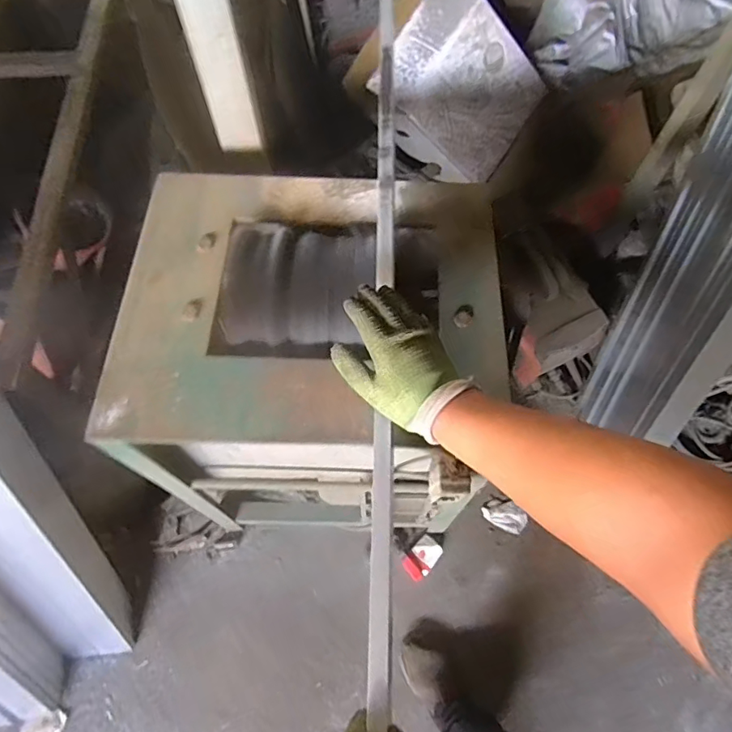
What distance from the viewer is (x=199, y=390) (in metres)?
0.734

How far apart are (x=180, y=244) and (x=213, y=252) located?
2.19 inches

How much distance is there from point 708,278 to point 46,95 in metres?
1.533

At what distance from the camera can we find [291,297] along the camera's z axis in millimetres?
766

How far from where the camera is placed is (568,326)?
127.1 centimetres

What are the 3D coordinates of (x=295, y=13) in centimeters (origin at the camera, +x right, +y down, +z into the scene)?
(-21.4, -109.1, 156.8)

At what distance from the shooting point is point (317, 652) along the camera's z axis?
1227 mm

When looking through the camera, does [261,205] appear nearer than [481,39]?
Yes

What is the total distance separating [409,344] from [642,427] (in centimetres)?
99.7

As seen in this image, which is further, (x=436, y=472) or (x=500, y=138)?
(x=500, y=138)

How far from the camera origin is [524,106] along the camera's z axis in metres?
1.478

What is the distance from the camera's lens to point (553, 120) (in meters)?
1.461

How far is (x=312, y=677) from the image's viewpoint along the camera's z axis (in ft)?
3.945

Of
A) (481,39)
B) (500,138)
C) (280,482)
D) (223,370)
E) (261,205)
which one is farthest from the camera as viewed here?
(500,138)

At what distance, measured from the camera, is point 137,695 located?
117.3 cm

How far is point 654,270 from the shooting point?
110.2 cm

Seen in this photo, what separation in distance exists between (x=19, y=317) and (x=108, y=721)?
0.902m

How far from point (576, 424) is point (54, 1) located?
1.947 metres

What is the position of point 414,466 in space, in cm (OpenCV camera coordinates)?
(9.3, 19.0, 97.1)

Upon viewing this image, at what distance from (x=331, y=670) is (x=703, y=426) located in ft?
3.843

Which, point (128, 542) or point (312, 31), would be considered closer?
point (128, 542)

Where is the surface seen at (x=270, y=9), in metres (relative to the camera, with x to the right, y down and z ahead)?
(-0.291, -1.103, 1.570)

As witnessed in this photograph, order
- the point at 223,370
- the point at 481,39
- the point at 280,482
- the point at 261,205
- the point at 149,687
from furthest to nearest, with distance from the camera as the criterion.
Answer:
1. the point at 481,39
2. the point at 149,687
3. the point at 280,482
4. the point at 261,205
5. the point at 223,370
